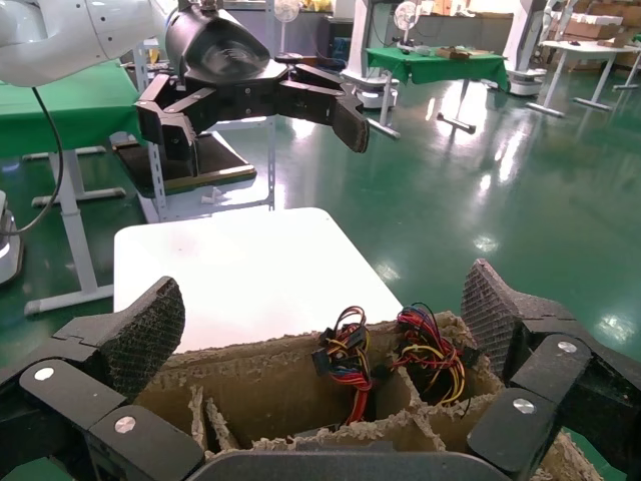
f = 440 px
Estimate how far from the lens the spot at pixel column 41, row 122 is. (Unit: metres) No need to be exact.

1.3 meters.

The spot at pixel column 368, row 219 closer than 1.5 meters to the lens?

No.

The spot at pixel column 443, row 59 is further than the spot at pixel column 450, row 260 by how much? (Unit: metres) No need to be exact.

1.3 meters.

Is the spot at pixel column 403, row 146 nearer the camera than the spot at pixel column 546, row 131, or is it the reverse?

The spot at pixel column 403, row 146.

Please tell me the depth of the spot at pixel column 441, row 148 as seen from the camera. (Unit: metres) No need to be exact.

3.8 meters.

